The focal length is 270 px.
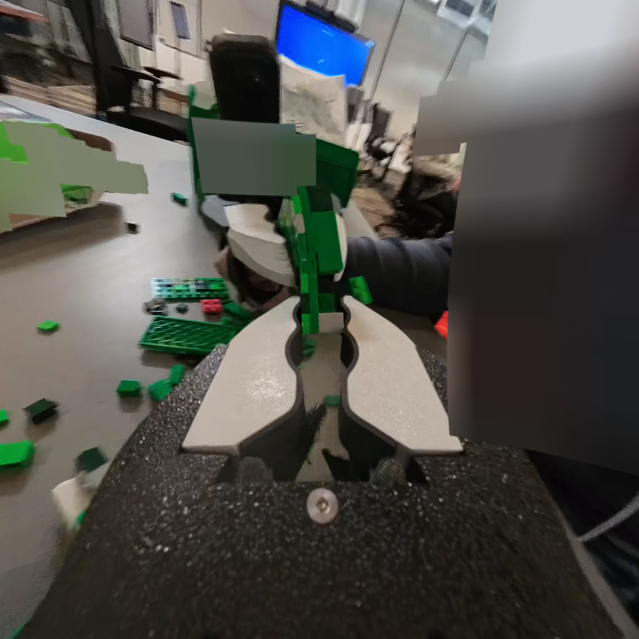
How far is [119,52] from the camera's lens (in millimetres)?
1526

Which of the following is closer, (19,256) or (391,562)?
(391,562)

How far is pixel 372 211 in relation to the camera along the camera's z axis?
345.7 cm

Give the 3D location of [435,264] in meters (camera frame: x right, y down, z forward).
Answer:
(0.145, -0.069, 0.335)

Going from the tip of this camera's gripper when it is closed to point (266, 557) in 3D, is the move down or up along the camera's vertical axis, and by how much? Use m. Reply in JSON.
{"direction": "down", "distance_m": 0.048}

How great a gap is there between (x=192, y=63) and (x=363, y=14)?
2930mm

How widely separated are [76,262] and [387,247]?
0.32 meters

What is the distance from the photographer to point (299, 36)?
4.29 m

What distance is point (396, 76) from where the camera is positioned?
4832 millimetres

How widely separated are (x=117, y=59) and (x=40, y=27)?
3.61 m

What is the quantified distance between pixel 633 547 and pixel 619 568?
0.04 meters

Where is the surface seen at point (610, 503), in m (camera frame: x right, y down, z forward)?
(0.280, 0.176, 0.257)

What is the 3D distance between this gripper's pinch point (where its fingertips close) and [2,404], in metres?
0.18

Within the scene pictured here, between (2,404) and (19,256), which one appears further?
(19,256)

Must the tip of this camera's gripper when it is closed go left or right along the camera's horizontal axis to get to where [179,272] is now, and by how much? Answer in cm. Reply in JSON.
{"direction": "left", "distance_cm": 14.8}

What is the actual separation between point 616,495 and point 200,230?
0.53 metres

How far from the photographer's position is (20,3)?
2998 millimetres

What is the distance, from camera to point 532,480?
0.06m

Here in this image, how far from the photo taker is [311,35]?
4298mm

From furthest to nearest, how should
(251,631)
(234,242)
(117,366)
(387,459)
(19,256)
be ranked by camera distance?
(19,256) → (117,366) → (234,242) → (387,459) → (251,631)

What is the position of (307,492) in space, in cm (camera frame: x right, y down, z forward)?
(-0.2, 3.3, 5.2)

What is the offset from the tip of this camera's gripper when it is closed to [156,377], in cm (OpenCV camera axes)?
(-11.4, 5.0, 4.4)

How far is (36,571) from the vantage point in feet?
0.36

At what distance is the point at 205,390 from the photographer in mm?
77

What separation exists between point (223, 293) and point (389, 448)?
241 millimetres

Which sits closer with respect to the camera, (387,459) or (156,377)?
(387,459)

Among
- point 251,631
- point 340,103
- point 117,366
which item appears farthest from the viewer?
point 340,103
